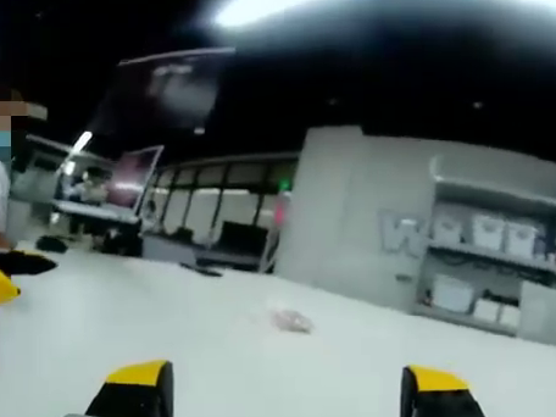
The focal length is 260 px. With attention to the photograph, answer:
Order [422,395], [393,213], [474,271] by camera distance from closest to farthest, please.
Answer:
[422,395] → [474,271] → [393,213]

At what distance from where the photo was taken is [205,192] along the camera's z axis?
4.881 metres

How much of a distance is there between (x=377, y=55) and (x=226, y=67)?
73.58 inches

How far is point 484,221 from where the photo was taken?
1621 mm

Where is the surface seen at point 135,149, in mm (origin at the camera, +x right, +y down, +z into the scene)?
(-550, -250, 889)

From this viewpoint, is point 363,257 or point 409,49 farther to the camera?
point 363,257

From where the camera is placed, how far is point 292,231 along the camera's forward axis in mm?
3129

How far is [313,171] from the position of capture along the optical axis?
127.39 inches

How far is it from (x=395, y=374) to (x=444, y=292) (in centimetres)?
211.3

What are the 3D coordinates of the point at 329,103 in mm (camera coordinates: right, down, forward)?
(604, -1277, 2876)

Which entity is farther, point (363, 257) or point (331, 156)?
point (331, 156)

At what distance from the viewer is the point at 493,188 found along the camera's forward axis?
168.1 cm

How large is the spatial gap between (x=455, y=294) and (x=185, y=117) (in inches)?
93.70

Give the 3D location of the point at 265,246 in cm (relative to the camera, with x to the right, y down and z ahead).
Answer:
(-15.3, 45.9, 307.4)

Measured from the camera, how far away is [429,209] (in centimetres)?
195.4

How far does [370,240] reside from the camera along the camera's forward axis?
275.5 centimetres

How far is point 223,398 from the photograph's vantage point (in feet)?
0.593

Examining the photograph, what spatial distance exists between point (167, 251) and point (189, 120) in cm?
205.7

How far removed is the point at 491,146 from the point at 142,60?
11.327 feet

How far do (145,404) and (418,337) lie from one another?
706mm

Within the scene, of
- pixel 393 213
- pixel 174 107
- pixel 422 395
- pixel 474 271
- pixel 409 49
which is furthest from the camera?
pixel 393 213

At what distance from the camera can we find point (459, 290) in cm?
180.8

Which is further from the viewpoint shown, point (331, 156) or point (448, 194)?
point (331, 156)
